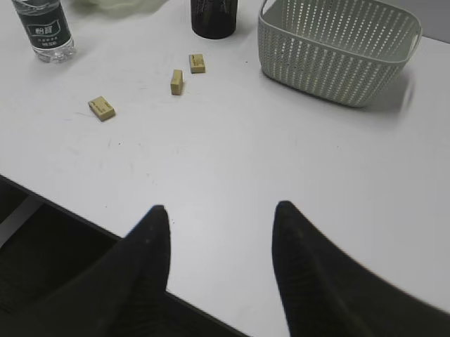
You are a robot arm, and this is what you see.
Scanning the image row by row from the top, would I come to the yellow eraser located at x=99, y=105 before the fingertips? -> yes
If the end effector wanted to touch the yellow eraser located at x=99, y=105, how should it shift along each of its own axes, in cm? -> 15.6 left; 5.6 down; 34.6 forward
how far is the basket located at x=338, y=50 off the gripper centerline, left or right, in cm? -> 14.7 right
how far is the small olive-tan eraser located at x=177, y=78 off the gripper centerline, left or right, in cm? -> 5.7 left
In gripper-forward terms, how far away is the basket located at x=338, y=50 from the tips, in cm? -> 33.3
